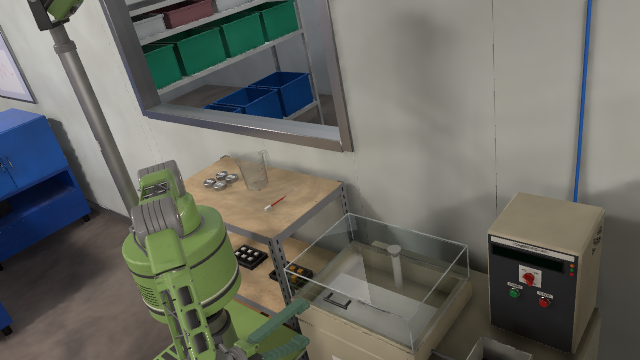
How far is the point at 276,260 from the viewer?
6.114ft

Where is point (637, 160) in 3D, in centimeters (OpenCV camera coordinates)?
(86.5, -5.3, 132.8)

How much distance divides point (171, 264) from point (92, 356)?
2138 millimetres

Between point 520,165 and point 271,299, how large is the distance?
119.5 centimetres

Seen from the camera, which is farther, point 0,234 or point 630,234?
point 0,234

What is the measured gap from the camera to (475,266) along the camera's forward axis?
188.5cm

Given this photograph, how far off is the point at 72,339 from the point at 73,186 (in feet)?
5.361

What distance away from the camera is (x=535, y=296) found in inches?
52.59

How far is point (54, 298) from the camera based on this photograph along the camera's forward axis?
3394 millimetres

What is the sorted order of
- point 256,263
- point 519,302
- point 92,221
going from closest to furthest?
point 519,302, point 256,263, point 92,221

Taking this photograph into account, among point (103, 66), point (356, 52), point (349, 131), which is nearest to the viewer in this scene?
point (356, 52)

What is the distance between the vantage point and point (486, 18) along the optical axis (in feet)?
4.606

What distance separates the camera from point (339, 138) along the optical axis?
80.20 inches

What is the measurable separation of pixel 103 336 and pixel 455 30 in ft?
8.735

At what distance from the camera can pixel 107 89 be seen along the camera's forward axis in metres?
3.176

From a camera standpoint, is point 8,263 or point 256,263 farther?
point 8,263

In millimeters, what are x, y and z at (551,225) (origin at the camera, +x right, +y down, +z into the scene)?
(620, 122, 1306)

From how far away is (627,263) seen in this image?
58.57 inches

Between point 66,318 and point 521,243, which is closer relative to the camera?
point 521,243

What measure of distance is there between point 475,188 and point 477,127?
0.236m

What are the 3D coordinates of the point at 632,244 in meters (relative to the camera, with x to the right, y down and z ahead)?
(0.928, 0.192, 1.449)

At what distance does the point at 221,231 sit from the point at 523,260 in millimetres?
930

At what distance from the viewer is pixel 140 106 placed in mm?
2974
